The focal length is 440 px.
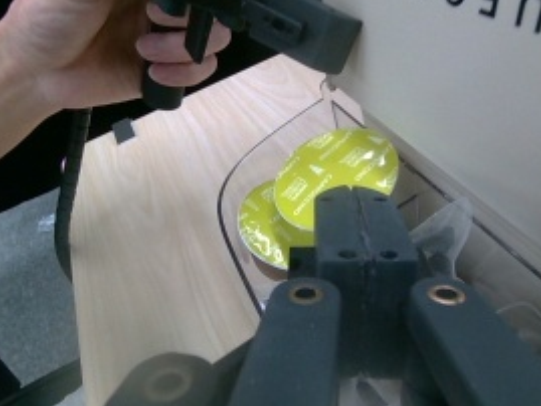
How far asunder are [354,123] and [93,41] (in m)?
0.152

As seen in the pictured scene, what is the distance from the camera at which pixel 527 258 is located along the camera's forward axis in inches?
4.88

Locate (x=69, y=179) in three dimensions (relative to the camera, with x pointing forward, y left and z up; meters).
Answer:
(0.348, 0.152, 0.018)

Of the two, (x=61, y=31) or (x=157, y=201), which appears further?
(x=157, y=201)

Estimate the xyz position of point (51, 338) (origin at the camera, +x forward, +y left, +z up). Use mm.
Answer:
(1242, 586, -366)

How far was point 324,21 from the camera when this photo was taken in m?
0.155

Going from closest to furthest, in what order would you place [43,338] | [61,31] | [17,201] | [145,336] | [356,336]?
[356,336] < [61,31] < [145,336] < [43,338] < [17,201]

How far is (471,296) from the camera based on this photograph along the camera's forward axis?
2.76 inches

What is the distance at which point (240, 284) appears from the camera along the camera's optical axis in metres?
0.302

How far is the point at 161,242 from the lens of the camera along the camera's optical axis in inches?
13.96

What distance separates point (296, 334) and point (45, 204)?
1.846 m

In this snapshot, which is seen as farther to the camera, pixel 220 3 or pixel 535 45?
pixel 220 3

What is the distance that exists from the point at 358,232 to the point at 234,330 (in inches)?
8.03

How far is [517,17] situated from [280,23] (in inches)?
3.49

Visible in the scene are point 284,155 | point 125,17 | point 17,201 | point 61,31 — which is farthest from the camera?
point 17,201

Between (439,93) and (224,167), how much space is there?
11.19 inches

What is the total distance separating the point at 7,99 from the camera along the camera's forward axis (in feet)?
0.849

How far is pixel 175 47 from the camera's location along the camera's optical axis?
0.229 m

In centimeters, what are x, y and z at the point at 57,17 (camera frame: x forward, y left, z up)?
(21.6, 10.1, 8.9)

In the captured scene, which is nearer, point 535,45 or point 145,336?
point 535,45

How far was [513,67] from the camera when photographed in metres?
0.103

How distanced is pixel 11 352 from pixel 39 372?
137 mm

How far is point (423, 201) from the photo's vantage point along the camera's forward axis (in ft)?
0.547
